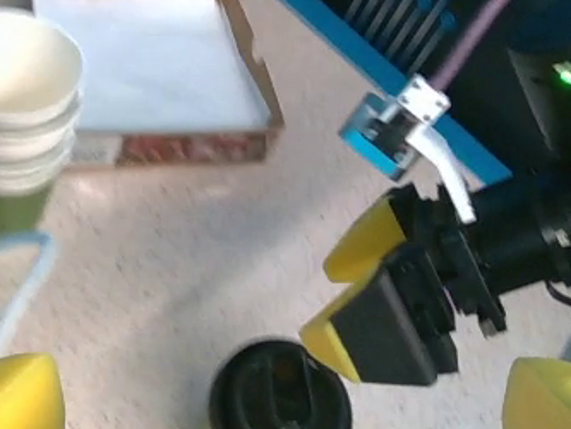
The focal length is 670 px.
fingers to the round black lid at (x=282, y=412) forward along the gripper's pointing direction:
20.4 cm.
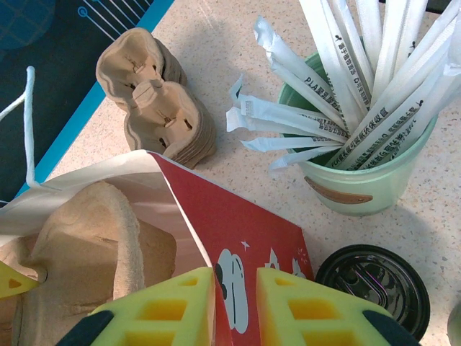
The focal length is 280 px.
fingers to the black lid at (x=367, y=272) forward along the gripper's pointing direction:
12.2 cm.
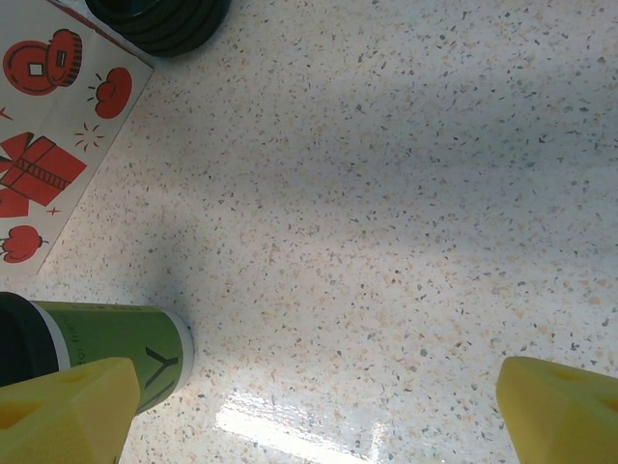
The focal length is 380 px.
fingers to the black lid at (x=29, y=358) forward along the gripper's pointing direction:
4.7 cm.
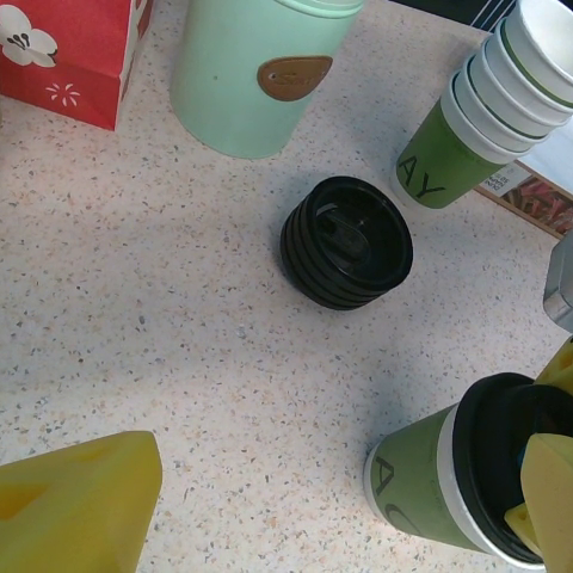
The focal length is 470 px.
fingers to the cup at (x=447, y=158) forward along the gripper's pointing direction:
31.7 cm.
